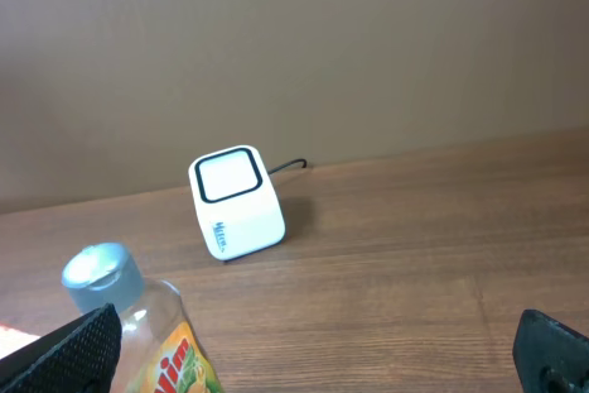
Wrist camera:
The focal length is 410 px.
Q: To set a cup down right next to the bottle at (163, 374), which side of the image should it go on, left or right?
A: left
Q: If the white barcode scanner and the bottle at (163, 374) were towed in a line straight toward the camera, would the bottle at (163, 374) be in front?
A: yes
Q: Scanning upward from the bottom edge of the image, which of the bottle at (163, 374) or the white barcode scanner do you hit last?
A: the white barcode scanner
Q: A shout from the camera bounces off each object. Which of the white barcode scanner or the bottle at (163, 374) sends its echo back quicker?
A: the bottle
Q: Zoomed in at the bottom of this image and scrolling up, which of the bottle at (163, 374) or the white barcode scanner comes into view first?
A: the bottle
